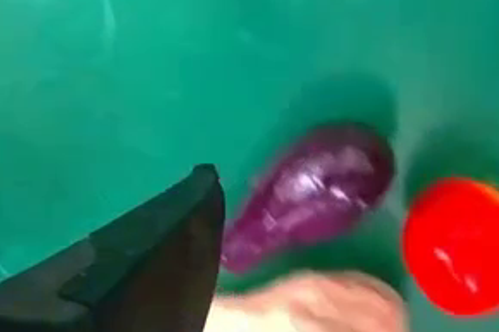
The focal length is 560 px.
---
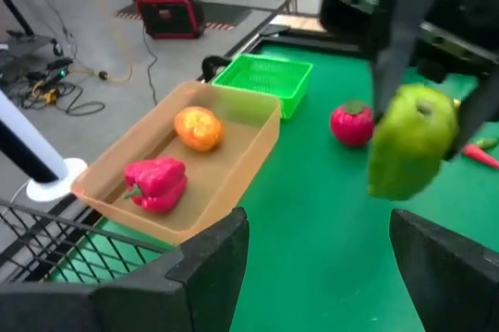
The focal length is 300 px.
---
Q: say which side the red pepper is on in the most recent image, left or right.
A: Left
